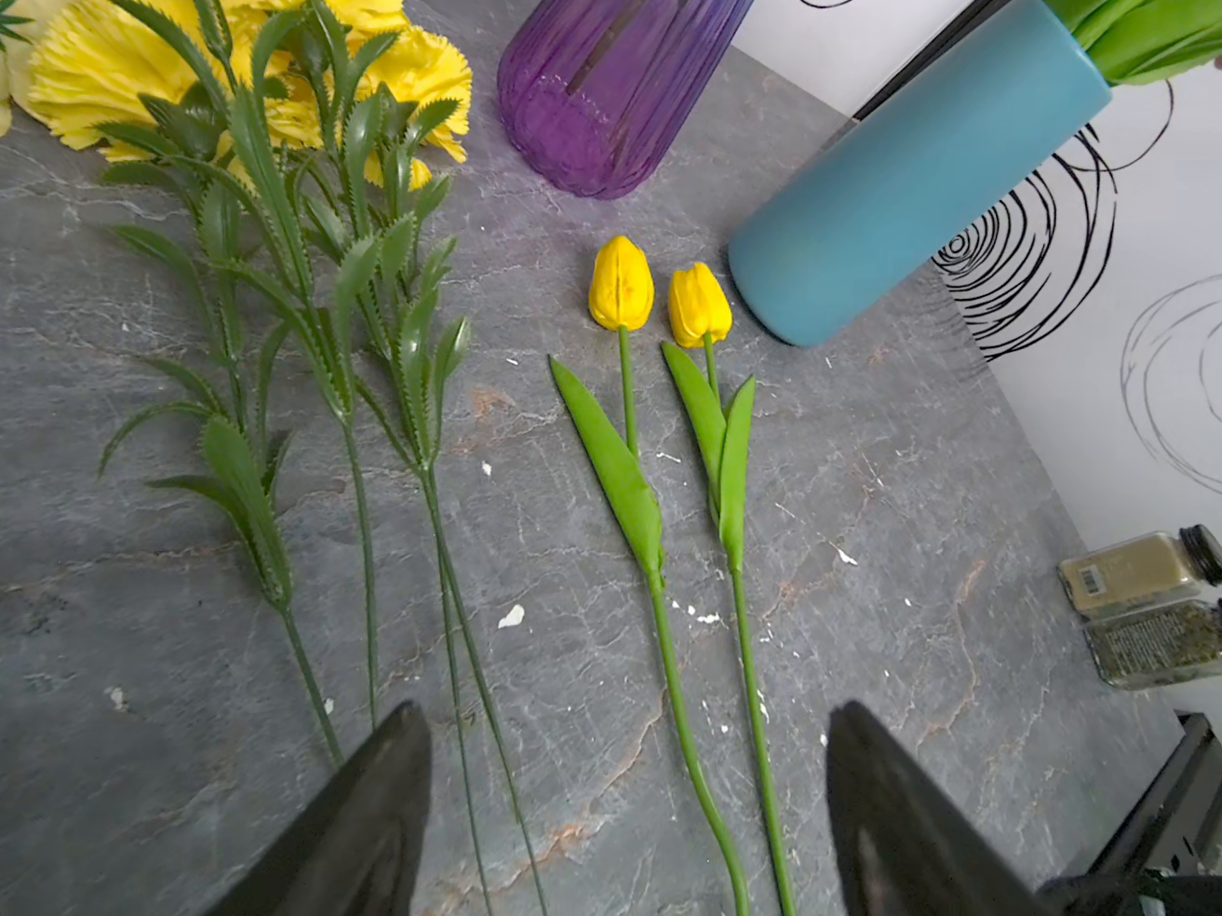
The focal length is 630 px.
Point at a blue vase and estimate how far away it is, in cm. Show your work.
Position in the image: (920, 168)
Edge pixels: (867, 118), (959, 232)
Apparent size = √((959 - 867)² + (232 - 118)²) = 146 px
Real size ≈ 8.3 cm
Distance from the camera = focal length × real size / apparent size = 630 × 8.3 / 146 = 35.8 cm
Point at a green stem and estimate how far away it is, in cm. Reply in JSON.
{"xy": [653, 580], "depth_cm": 26.4}
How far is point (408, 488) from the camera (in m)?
0.227
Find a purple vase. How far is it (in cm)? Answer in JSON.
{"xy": [611, 60], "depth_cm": 31.6}
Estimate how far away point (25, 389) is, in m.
0.174
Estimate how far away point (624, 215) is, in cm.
39.8
